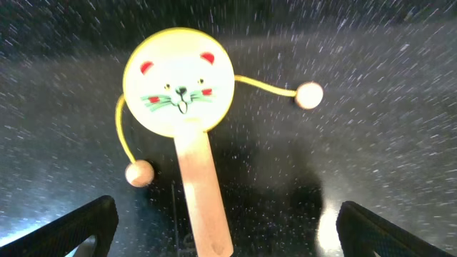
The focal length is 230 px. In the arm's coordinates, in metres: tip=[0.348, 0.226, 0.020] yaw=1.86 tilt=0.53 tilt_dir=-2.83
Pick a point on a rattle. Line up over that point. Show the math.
Rattle: pixel (178, 90)
Where the gripper would land: (228, 202)
Offset right in the picture ≈ -0.020 m
Offset up in the picture ≈ 0.046 m
Picture right, in the arm's axes = (cos(yaw), sin(yaw)) = (cos(1.86), sin(1.86)) = (-0.285, 0.958)
Picture up, in the arm's axes = (-sin(yaw), cos(yaw)) = (-0.958, -0.285)
Move = offset right × picture right + offset up × picture up = -0.020 × (-0.285, 0.958) + 0.046 × (-0.958, -0.285) = (-0.038, -0.032) m
New position = tip + move = (0.348, 0.226) + (-0.038, -0.032) = (0.310, 0.194) m
Length of the move = √((-0.038)² + (-0.032)²) = 0.050 m
Already lined up (within 0.02 m)? 0.050 ≥ 0.02, so no
